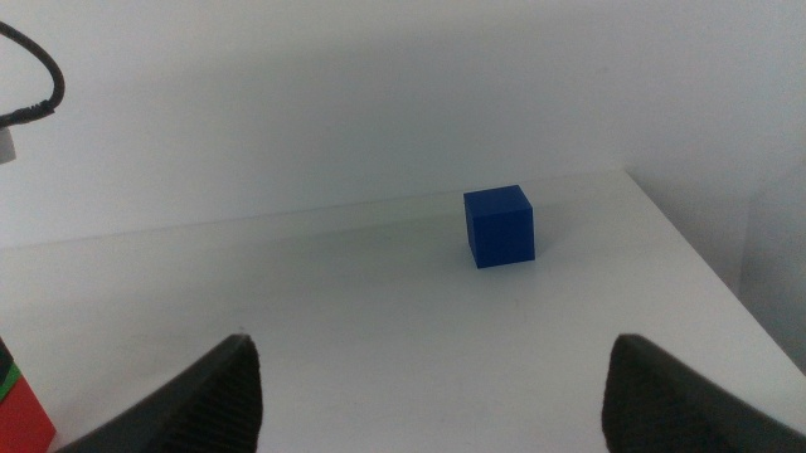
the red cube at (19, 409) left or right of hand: Left.
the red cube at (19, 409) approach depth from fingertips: 18.0 cm.
